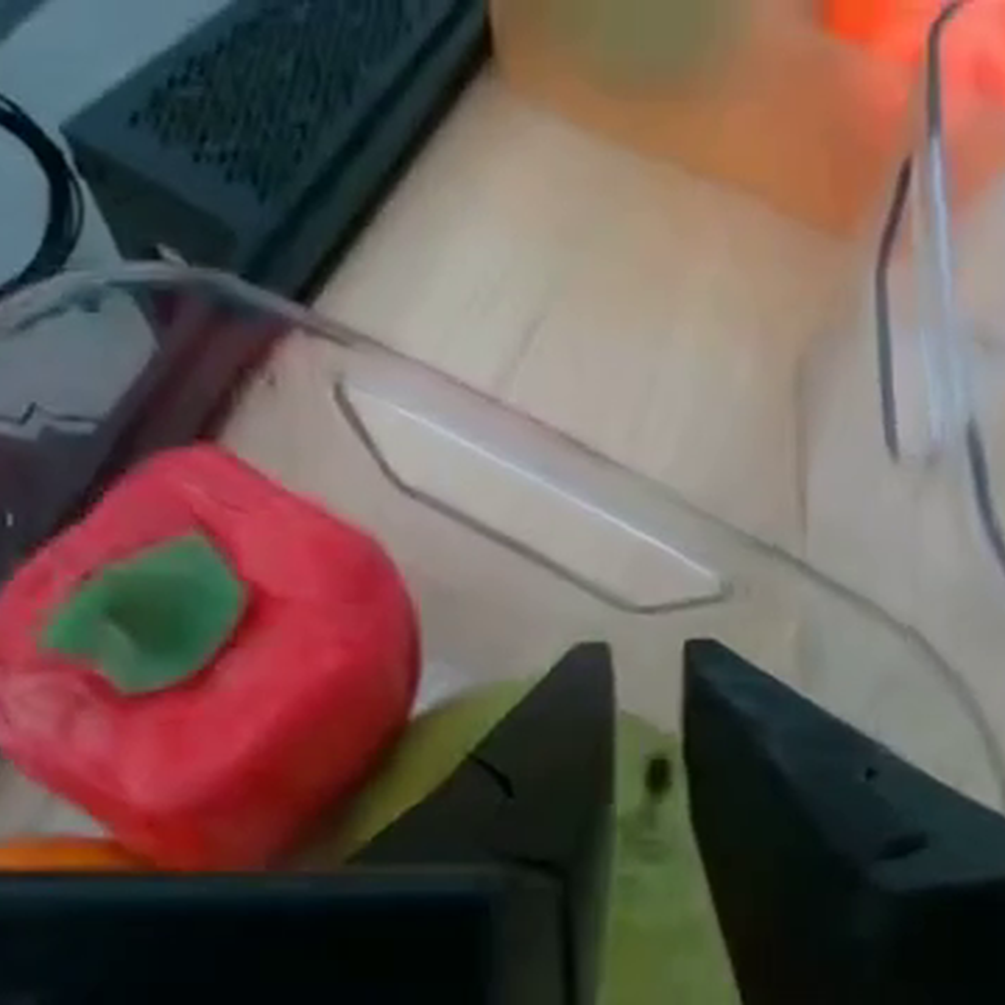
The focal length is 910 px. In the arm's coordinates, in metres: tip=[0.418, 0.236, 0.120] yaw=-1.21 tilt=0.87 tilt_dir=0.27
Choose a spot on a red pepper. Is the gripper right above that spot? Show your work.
Red pepper: pixel (194, 643)
Where the gripper would land: (546, 841)
Gap right in the image ≈ -0.063 m
Gap up in the image ≈ 0.014 m
Image right, in the arm's axes = (cos(yaw), sin(yaw)) = (cos(-1.21), sin(-1.21)) = (0.353, -0.936)
Image up, in the arm's axes = (-sin(yaw), cos(yaw)) = (0.936, 0.353)
Move = gap right × image right + gap up × image up = -0.063 × (0.353, -0.936) + 0.014 × (0.936, 0.353) = (-0.009, 0.064) m
New position = tip + move = (0.418, 0.236) + (-0.009, 0.064) = (0.409, 0.300) m
Length of the move = √((-0.009)² + 0.064²) = 0.065 m
Lined up (within 0.02 m)? 0.065 ≥ 0.02, so no
